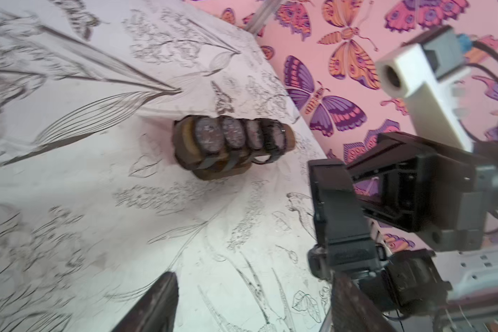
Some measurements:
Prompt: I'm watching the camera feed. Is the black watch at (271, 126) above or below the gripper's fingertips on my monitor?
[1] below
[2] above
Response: [2]

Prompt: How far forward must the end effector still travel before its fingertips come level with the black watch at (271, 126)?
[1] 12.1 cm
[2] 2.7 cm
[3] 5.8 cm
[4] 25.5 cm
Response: [4]

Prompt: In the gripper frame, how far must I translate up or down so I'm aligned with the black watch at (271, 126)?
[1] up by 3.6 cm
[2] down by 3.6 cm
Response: [2]

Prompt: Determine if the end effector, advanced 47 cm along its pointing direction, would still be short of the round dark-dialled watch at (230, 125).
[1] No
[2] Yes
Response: [1]

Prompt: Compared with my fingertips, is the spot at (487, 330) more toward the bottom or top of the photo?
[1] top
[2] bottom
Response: [2]

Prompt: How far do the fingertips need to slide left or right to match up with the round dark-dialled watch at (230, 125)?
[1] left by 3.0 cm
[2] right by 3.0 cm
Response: [1]

